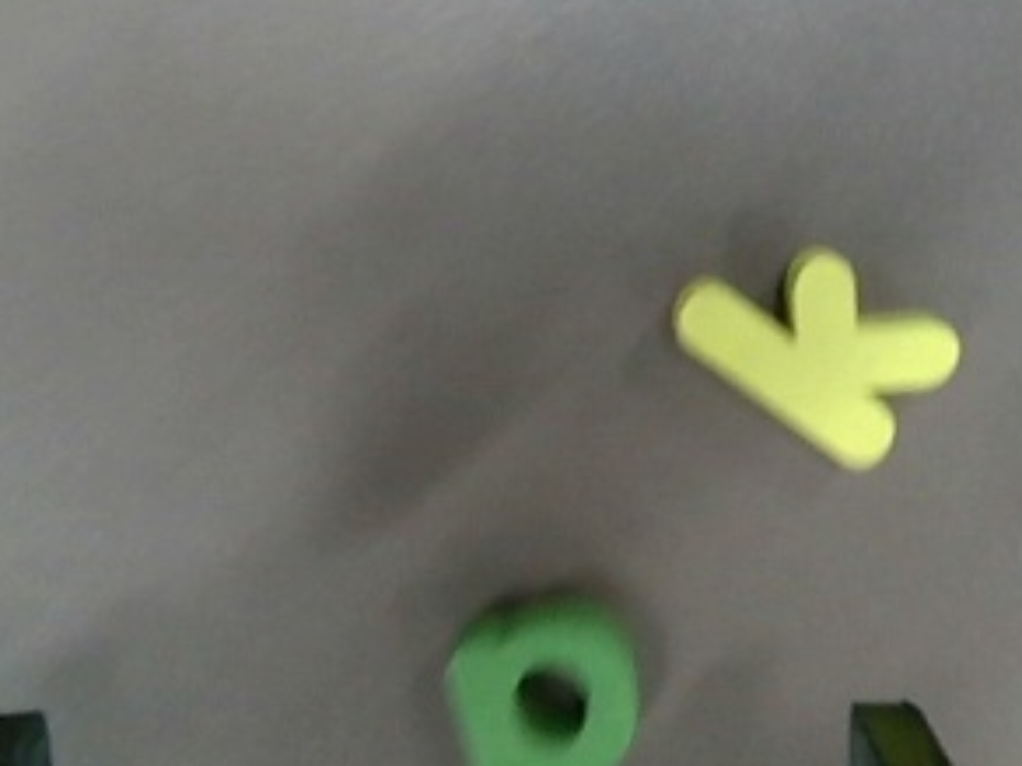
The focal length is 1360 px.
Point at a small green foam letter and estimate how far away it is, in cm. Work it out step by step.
Pixel: (540, 676)
Edges: (463, 749), (639, 703)
Span in pixels = sqrt((639 - 463)^2 + (749 - 703)^2) = 182 px
Actual span ≈ 2.5 cm
Depth = focal length * actual span / span in pixels = 1360 * 2.5 / 182 = 18.7 cm
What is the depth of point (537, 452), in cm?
18.7
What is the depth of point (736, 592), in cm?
19.0
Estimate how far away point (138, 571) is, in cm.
18.9
